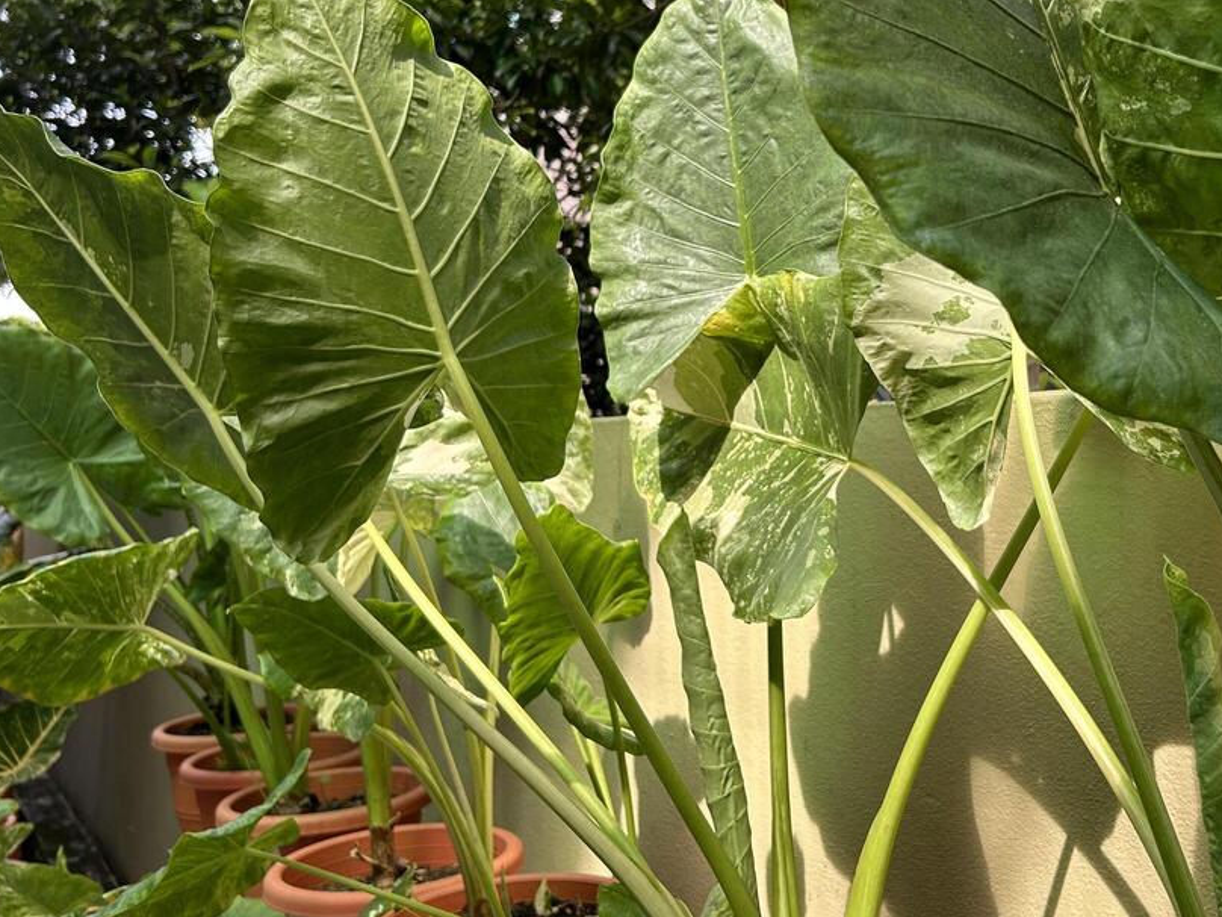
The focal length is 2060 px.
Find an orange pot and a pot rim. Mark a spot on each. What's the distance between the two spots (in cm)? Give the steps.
Orange pot: at (338, 817), depth ≈ 292.6 cm
Pot rim: at (351, 902), depth ≈ 240.9 cm
Difference across the image ≈ 14.5 cm
Depth difference = 292.6 - 240.9 = 51.7 cm
Distance = √(difference across the image² + depth difference²) = √(14.5² + 51.7²) = 53.7 cm
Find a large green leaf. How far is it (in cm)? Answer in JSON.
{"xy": [375, 251], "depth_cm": 170.3}
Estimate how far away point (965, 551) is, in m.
2.051
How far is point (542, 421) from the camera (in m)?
1.789
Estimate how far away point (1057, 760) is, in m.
1.906
